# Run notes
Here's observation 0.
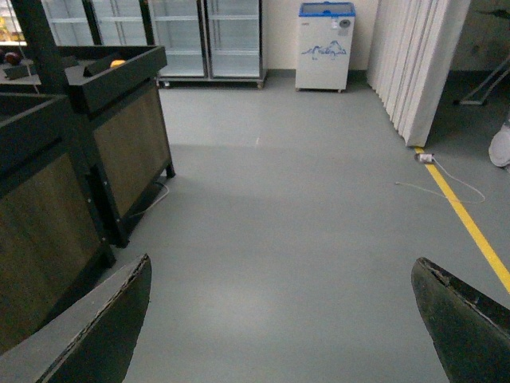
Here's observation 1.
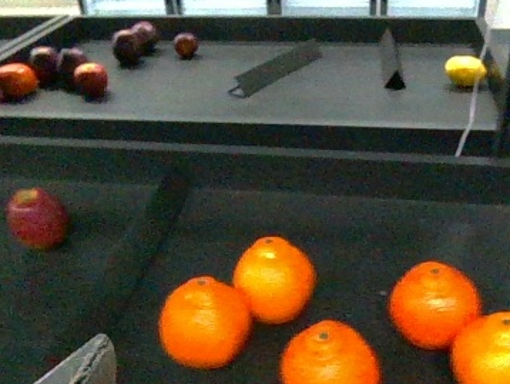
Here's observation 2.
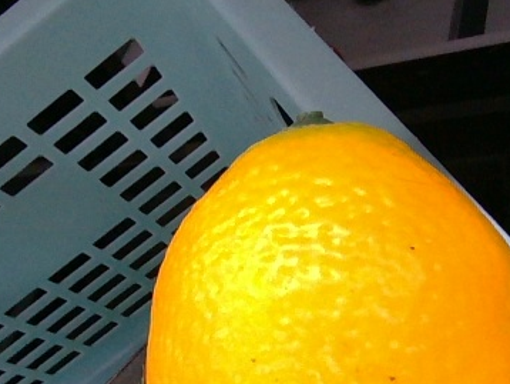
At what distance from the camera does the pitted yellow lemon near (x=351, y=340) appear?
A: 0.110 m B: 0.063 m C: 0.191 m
B
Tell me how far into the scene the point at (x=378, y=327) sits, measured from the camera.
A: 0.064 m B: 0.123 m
A
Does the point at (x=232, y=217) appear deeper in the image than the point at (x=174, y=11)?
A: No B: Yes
A
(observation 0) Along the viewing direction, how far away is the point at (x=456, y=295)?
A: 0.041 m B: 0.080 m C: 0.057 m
B
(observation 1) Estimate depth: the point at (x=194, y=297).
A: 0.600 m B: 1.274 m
A
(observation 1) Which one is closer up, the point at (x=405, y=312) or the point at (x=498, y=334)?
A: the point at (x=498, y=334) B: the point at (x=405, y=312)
A
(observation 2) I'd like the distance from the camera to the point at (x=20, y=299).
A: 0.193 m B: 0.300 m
B
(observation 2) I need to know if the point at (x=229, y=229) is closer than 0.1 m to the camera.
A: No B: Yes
B
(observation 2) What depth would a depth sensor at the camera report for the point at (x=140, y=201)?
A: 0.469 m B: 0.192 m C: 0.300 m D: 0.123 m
C
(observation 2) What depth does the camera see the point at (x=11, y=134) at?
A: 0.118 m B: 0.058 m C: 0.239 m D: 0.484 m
C
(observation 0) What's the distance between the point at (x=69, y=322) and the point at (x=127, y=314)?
0.016 m
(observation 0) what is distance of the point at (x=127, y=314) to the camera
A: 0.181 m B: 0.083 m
B
